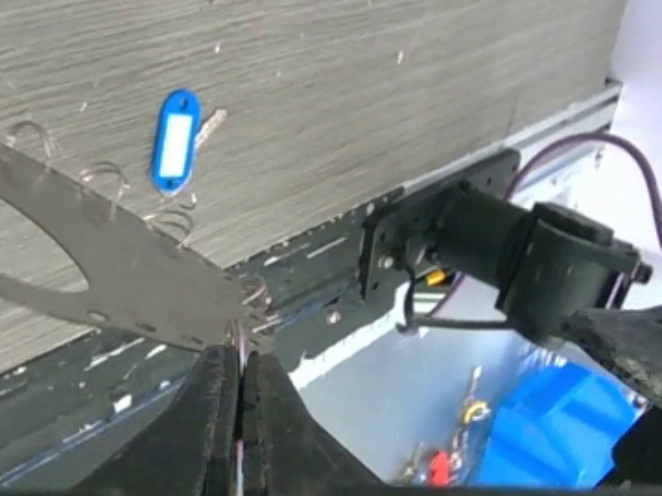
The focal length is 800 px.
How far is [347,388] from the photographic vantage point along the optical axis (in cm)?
62.7

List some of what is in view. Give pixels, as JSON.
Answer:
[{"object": "keyring", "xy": [176, 144]}]

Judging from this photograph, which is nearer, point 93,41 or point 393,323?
point 93,41

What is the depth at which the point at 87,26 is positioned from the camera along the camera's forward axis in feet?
1.044

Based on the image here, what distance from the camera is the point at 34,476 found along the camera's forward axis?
390 millimetres

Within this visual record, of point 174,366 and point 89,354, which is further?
point 174,366

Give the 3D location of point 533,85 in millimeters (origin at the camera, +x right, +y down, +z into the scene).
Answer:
(164, -133, 674)

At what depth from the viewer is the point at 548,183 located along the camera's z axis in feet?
2.526

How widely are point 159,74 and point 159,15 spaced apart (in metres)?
0.027

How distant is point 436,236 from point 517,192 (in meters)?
0.142

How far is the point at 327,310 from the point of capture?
55.0 cm

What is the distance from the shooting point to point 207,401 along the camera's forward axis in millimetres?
109

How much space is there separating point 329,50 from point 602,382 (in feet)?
2.231

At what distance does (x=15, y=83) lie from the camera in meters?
0.302

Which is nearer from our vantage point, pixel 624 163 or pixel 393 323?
pixel 393 323

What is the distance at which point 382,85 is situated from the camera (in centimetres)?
50.3

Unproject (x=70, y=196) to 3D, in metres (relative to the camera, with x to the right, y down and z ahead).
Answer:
(-0.116, -0.023, 0.345)

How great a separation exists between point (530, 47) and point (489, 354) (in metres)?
0.334
